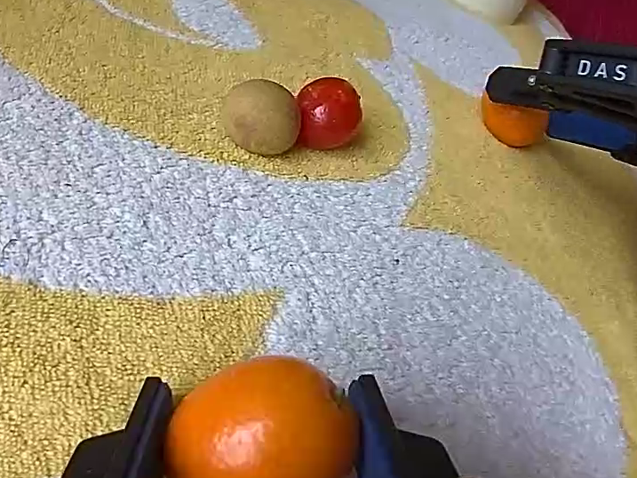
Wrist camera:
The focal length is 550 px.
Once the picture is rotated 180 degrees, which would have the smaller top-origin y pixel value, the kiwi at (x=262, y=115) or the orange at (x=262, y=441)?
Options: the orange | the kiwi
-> the orange
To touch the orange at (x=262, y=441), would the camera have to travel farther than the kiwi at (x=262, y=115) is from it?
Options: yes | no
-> no
